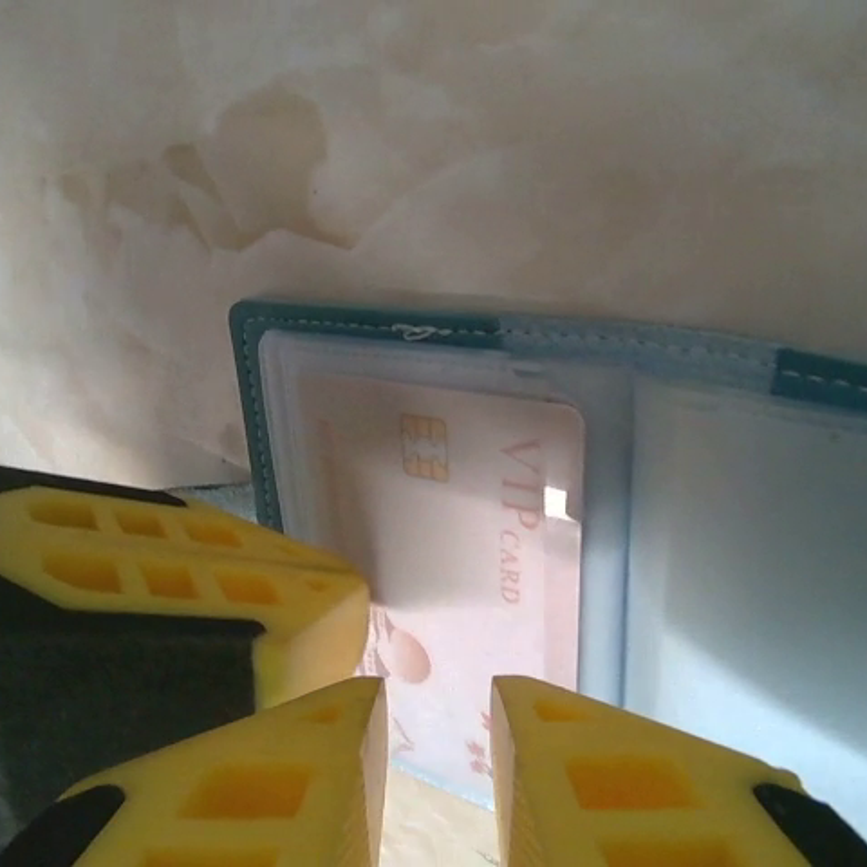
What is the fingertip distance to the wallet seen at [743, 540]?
~2.1 inches
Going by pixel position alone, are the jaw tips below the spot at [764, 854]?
no
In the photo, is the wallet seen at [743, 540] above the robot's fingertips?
yes
